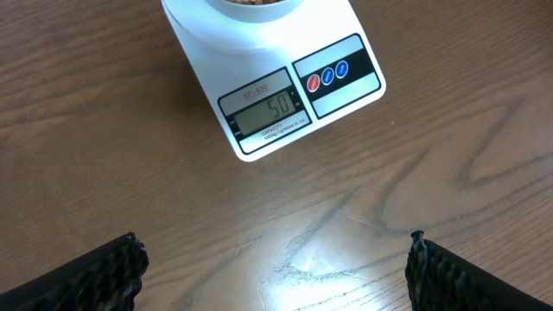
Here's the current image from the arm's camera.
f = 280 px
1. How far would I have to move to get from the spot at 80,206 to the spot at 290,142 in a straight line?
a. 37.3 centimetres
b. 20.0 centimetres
b. 20.0 centimetres
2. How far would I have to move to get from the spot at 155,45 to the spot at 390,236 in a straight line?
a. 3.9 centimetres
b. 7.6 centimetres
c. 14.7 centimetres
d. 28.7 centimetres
d. 28.7 centimetres
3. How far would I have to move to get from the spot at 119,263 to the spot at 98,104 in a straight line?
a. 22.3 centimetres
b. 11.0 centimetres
a. 22.3 centimetres
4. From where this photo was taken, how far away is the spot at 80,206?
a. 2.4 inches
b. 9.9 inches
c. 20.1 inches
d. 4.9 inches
b. 9.9 inches
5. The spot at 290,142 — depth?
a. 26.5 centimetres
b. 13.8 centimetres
a. 26.5 centimetres
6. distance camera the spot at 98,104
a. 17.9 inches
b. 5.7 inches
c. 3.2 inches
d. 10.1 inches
d. 10.1 inches
